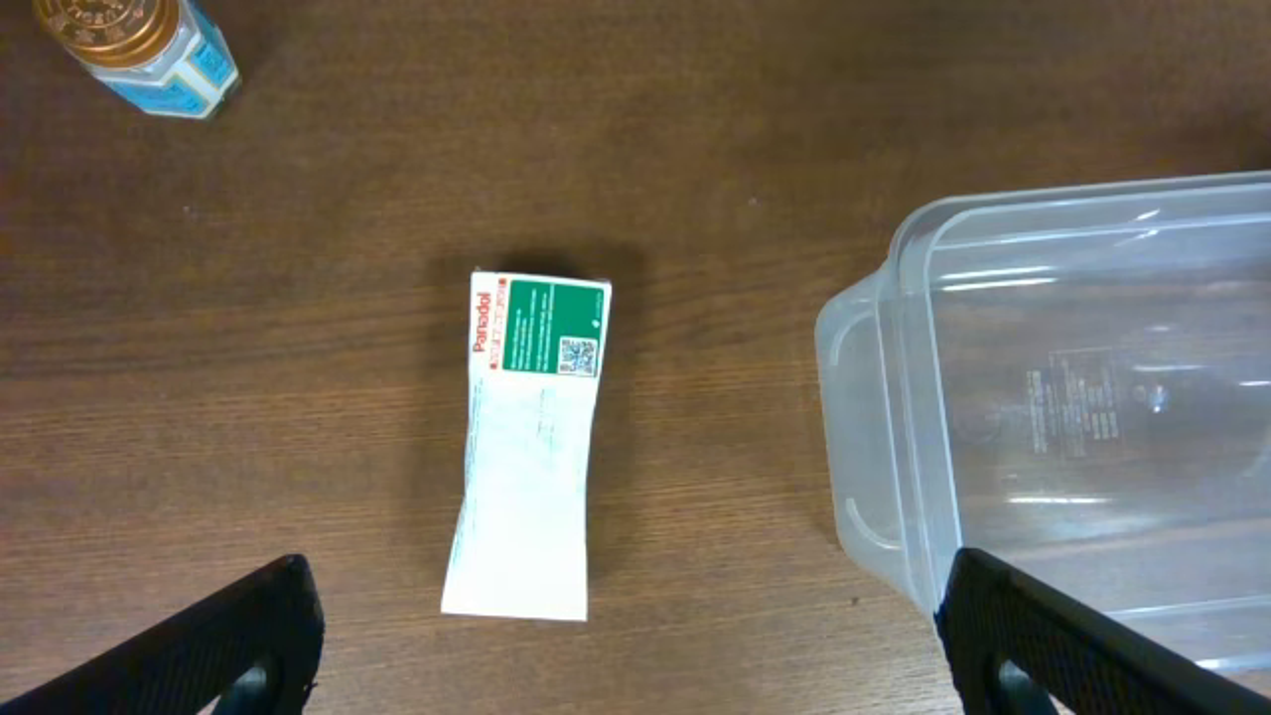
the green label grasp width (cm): 3.3
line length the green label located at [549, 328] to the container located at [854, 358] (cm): 12.9
